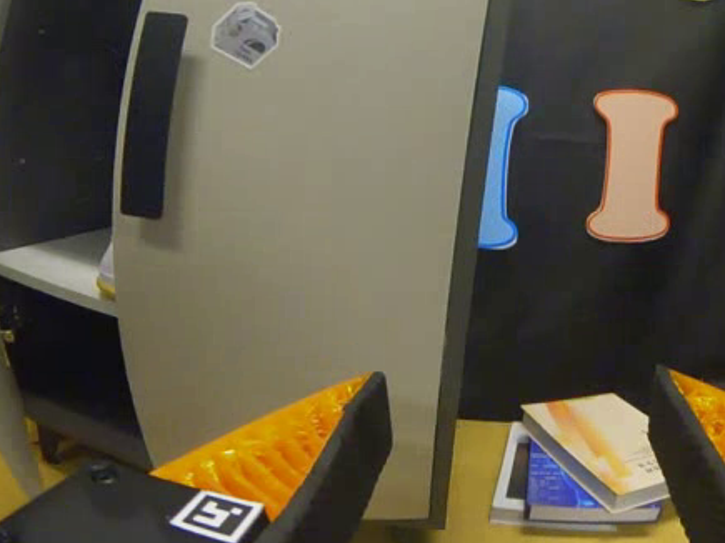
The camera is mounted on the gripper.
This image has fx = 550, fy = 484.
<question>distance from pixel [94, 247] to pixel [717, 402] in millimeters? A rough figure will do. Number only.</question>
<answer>701</answer>
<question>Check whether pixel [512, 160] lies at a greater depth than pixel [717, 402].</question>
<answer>yes</answer>
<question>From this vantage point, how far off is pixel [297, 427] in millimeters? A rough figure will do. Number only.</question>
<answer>132</answer>
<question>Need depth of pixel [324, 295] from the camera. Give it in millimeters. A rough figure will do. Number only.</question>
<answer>383</answer>
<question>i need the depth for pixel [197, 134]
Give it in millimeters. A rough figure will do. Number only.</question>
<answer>343</answer>
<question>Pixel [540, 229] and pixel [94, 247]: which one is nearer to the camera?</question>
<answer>pixel [94, 247]</answer>
